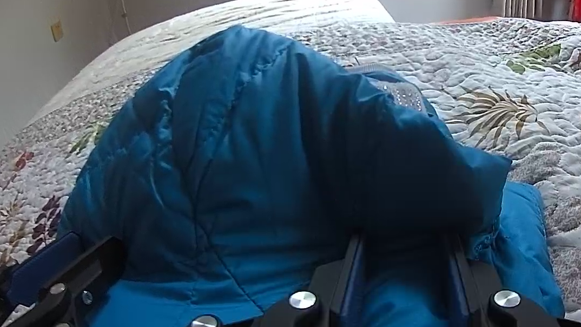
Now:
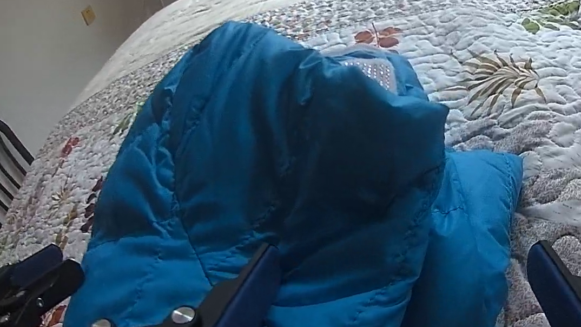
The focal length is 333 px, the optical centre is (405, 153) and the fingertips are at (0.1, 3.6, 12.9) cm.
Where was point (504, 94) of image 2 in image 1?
[507, 126]
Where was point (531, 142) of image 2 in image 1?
[544, 171]
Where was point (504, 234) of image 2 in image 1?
[547, 261]
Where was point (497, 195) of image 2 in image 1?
[531, 222]
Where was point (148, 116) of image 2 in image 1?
[133, 124]
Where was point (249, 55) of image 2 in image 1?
[279, 61]
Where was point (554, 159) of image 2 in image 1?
[569, 187]
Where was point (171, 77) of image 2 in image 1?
[164, 79]
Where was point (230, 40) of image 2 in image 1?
[247, 43]
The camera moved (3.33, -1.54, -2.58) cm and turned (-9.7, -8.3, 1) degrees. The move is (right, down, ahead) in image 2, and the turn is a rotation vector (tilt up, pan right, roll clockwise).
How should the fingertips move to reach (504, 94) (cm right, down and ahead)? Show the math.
Match in image 1: (507, 126)
Lens distortion: small
With the camera's turn undone = (507, 126) rotated by (9.7, 8.3, -1) degrees = (566, 62)
Shift in x = 566 − 504 = 62 px
Pixels from centre = 566 − 405 = 161 px
Depth = (focal length × move right − pixels from centre × move ahead) / shift = (333 × 3.33 − 161 × (-2.58)) / 62 = (1108.89 − (-415.38)) / 62 = 1524.27 / 62 = 24.6 cm
Right of the camera ≈ 7.6 cm
Down from the camera ≈ -4.5 cm
Offset = (right, down, depth) − fingertips = (7.6, -4.5, 24.6) − (0.1, 3.6, 12.9) = (7.5, -8.1, 11.7) cm
Between the fingers? no
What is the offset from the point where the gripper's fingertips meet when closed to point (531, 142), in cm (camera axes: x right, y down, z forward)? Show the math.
Match in image 1: (544, 171)
Lens distortion: small
With the camera's turn undone = (544, 171) rotated by (9.7, 8.3, -1) degrees = (606, 110)
Shift in x = 606 − 531 = 75 px
Pixels from centre = 606 − 405 = 201 px
Depth = (focal length × move right − pixels from centre × move ahead) / shift = (333 × 3.33 − 201 × (-2.58)) / 75 = (1108.89 − (-518.58)) / 75 = 1627.47 / 75 = 21.7 cm
Right of the camera ≈ 8.6 cm
Down from the camera ≈ -0.8 cm
Offset = (right, down, depth) − fingertips = (8.6, -0.8, 21.7) − (0.1, 3.6, 12.9) = (8.5, -4.4, 8.8) cm
Between the fingers? no
